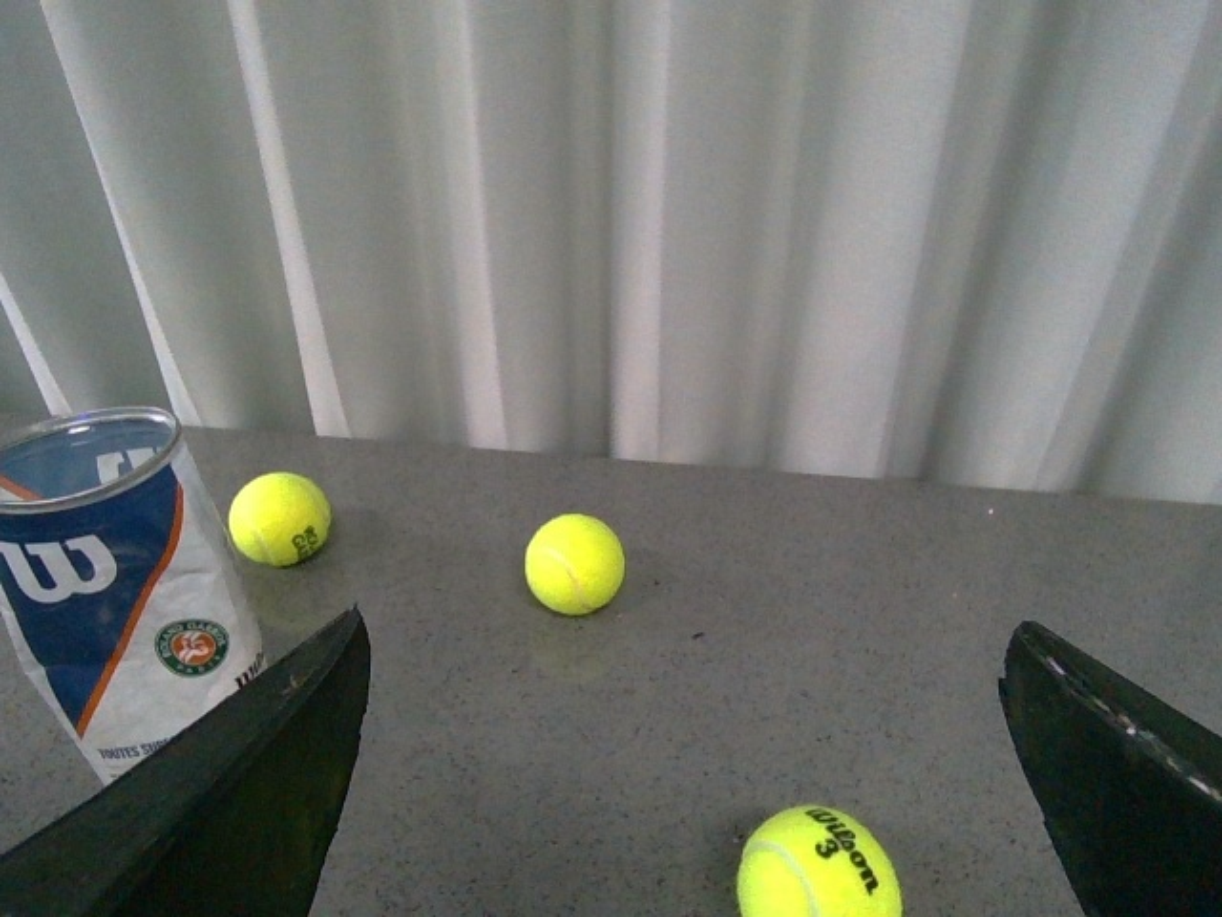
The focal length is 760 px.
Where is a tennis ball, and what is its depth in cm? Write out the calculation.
Location: (812, 860)
Opposite edges: (741, 861), (888, 861)
Apparent size = 888 - 741 = 147 px
True size ≈ 6.1 cm
Depth = focal length * true size / apparent size = 760 * 6.1 / 147 = 31.5 cm
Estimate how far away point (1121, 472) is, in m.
0.703
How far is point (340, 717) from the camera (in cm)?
8.9
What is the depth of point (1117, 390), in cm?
66.4
